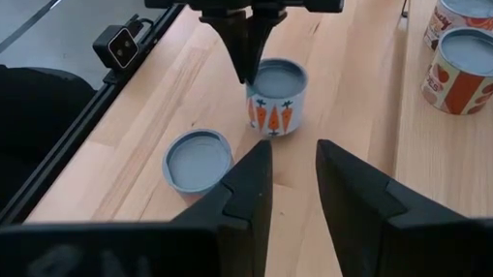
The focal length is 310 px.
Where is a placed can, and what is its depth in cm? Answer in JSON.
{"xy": [475, 60], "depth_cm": 27.8}
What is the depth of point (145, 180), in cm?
31.4
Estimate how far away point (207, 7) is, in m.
0.240
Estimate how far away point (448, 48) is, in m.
0.288
